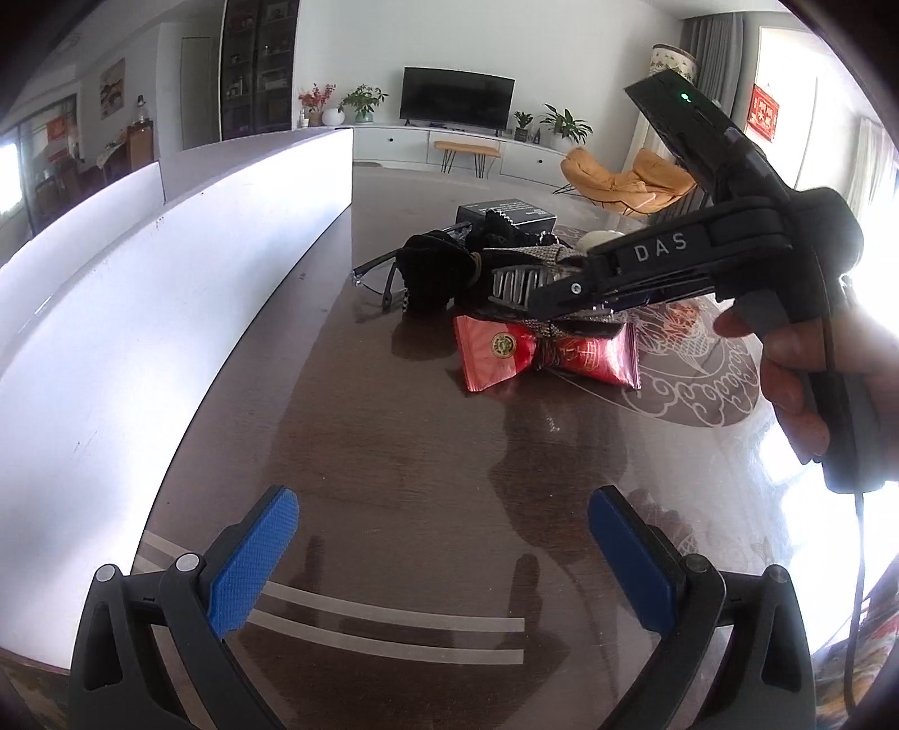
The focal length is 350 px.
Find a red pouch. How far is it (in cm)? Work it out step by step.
Pixel: (498, 351)
Edges: (462, 355), (537, 339)
Span in pixels = sqrt((537 - 462)^2 + (355 - 339)^2) = 77 px
Real span ≈ 4.4 cm
Depth = focal length * real span / span in pixels = 350 * 4.4 / 77 = 20.0 cm
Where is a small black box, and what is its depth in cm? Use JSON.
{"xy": [532, 219], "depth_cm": 30.2}
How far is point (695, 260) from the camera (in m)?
0.09
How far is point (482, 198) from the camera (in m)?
0.44
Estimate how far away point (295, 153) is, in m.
0.20
